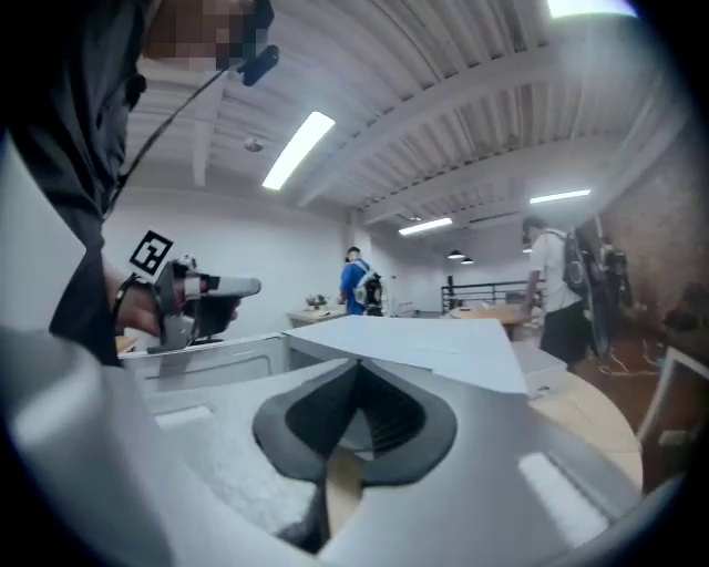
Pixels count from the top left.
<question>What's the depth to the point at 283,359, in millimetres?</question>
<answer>It's about 304 millimetres away.</answer>
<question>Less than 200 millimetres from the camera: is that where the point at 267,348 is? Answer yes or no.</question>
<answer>No</answer>
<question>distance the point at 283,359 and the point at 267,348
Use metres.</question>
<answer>About 0.041 metres, straight-line.</answer>
